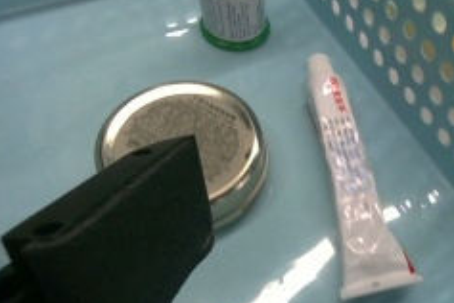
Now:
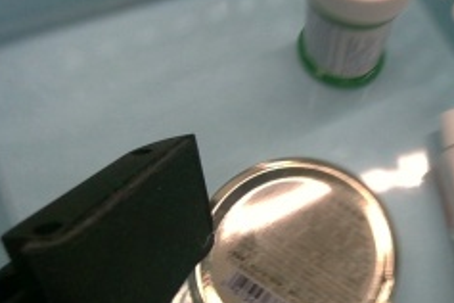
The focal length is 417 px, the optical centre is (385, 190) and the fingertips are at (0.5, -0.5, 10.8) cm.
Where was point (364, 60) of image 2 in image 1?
[247, 24]
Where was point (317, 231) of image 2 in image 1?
[198, 126]
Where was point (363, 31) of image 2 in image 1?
out of view
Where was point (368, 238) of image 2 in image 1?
[238, 130]
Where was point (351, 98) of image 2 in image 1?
[243, 58]
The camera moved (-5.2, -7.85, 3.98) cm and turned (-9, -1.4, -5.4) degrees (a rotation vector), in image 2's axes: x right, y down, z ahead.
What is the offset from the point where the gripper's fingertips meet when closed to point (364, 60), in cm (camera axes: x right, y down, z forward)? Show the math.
Same point in image 1: (247, 24)
Lens distortion: small
Without the rotation = (247, 24) rotated by (9, 1.4, 5.4) degrees = (268, -69)
Parallax in y = -69 − 60 = -129 px
Pixels from centre = -69 − 190 = -259 px
Depth = (focal length × move down − pixels from centre × move ahead) / parallax = (417 × (-7.85) − (-259) × 3.98) / (-129) = (-3273.45 − (-1030.82)) / (-129) = -2242.63 / (-129) = 17.4 cm
Right of the camera = (x − centre x) × depth / focal length = (364 − 385) × 17.4 / 417 = -0.9 cm
Down from the camera = (y − centre y) × depth / focal length = (60 − 190) × 17.4 / 417 = -5.4 cm
From the fingertips = (right, down, depth) − fingertips = (-0.9, -5.4, 17.4) − (0.5, -0.5, 10.8) = (-1.4, -4.9, 6.6) cm
Would the fingertips close on that exact spot? no
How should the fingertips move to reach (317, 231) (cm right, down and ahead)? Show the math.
Same point in image 1: (198, 126)
Lens distortion: small
Without the rotation = (198, 126) rotated by (9, 1.4, 5.4) degrees = (213, 40)
Parallax in y = 40 − 231 = -191 px
Pixels from centre = 40 − 190 = -150 px
Depth = (focal length × move down − pixels from centre × move ahead) / parallax = (417 × (-7.85) − (-150) × 3.98) / (-191) = (-3273.45 − (-597)) / (-191) = -2676.45 / (-191) = 14.0 cm
Right of the camera = (x − centre x) × depth / focal length = (317 − 385) × 14.0 / 417 = -2.3 cm
Down from the camera = (y − centre y) × depth / focal length = (231 − 190) × 14.0 / 417 = 1.4 cm
From the fingertips = (right, down, depth) − fingertips = (-2.3, 1.4, 14.0) − (0.5, -0.5, 10.8) = (-2.8, 1.9, 3.2) cm
Would the fingertips close on that exact spot? no
